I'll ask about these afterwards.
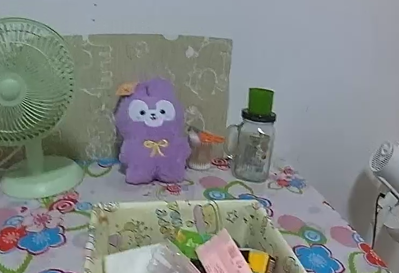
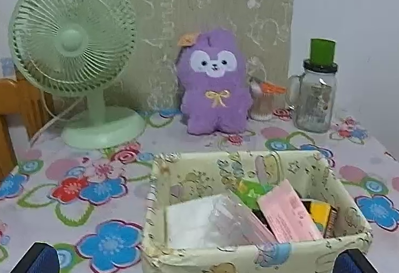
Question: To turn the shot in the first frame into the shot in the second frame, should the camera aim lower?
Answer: yes

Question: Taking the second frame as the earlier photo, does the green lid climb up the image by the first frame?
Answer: no

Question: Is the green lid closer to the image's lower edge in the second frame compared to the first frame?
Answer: no

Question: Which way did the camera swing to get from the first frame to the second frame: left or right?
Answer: left

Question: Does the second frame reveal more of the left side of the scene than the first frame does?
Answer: yes

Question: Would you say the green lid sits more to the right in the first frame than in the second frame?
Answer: no

